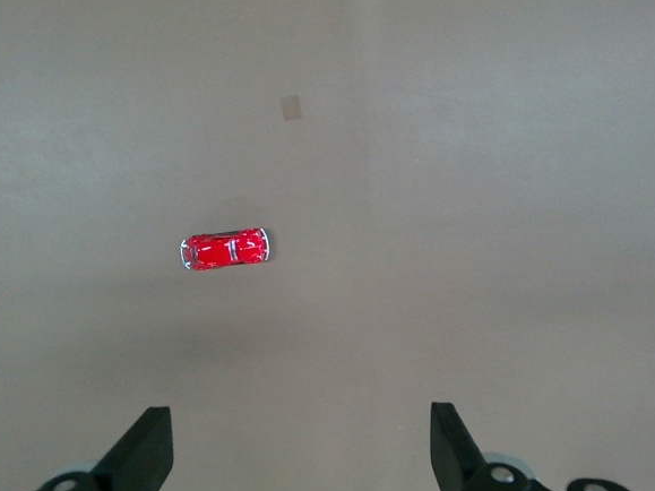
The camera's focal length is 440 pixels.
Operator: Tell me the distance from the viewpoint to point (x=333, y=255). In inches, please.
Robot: 23.5 inches
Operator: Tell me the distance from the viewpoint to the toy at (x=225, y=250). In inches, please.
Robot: 22.5 inches
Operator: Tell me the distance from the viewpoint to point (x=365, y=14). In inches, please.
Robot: 21.5 inches
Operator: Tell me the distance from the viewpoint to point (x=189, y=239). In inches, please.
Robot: 23.2 inches
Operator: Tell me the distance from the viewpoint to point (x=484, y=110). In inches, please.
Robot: 22.2 inches
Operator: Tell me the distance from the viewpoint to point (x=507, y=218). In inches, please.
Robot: 23.1 inches
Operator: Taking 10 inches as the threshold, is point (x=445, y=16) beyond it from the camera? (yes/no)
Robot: yes
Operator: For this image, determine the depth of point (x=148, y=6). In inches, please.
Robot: 21.6 inches
